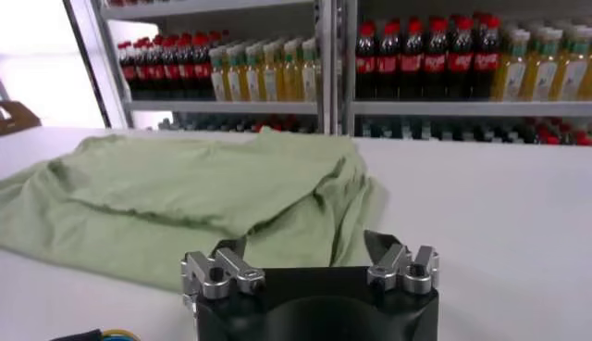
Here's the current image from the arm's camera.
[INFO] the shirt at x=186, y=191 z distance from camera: 0.407 m
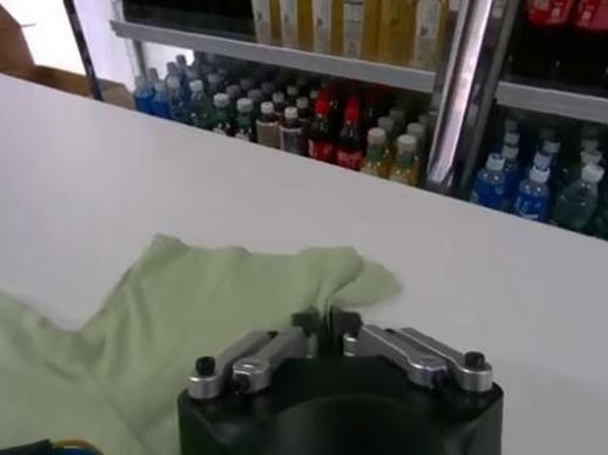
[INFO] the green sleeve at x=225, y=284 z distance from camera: 0.238 m
